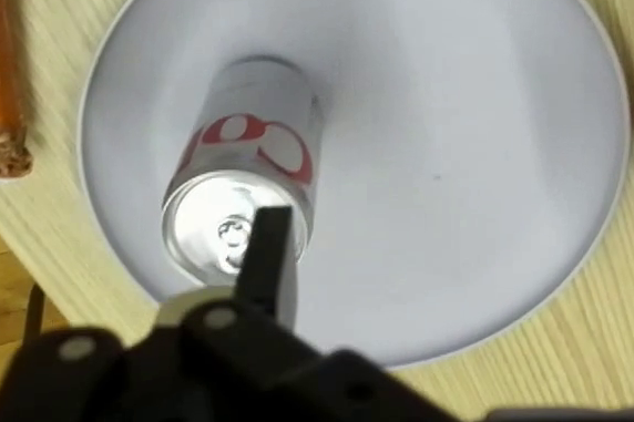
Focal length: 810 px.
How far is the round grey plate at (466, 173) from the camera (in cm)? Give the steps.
Actual size ≈ 26.0 cm
Edges: (99, 46), (617, 196)
Apparent size = √((617 - 99)² + (196 - 46)²) = 539 px
Depth = focal length · actual size / apparent size = 810 · 26.0 / 539 = 39.1 cm
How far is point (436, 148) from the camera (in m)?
0.402
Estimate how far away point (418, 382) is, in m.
0.482
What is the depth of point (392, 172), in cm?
40.8
